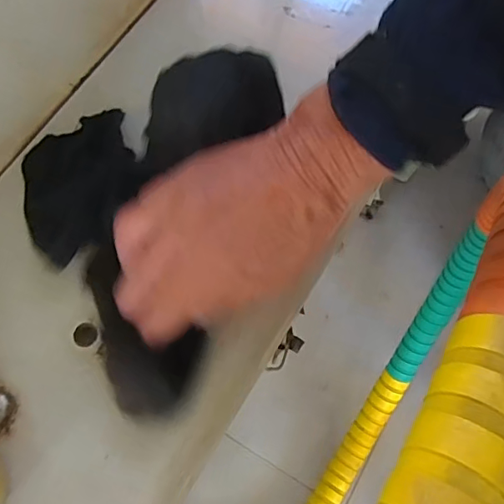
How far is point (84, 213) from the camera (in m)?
0.277
